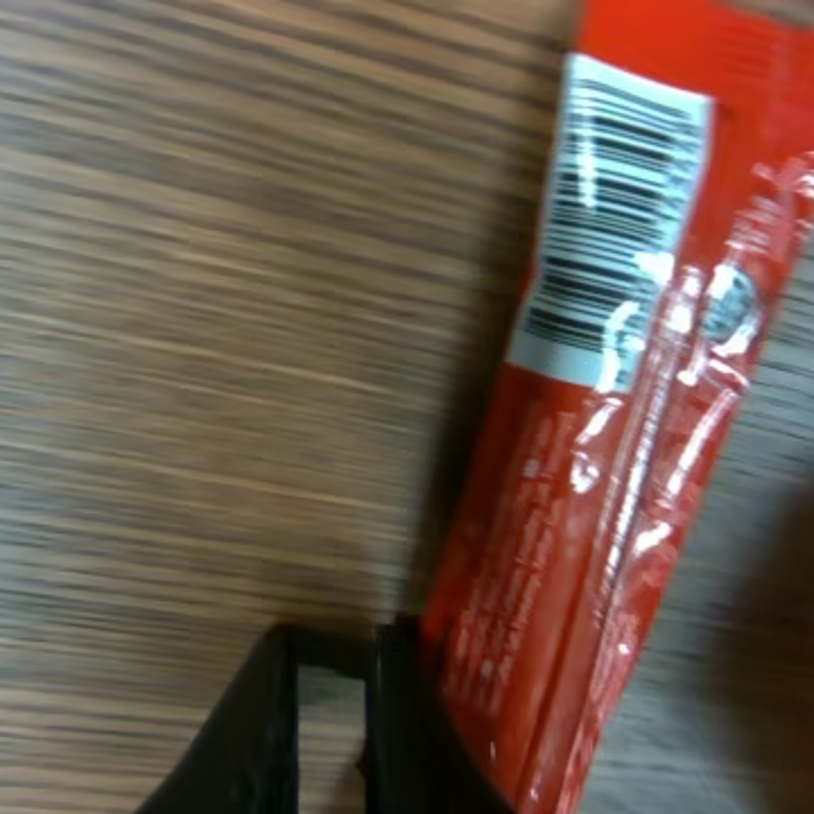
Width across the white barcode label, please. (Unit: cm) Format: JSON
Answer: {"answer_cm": 1.5}
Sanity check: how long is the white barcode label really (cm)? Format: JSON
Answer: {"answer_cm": 3.2}
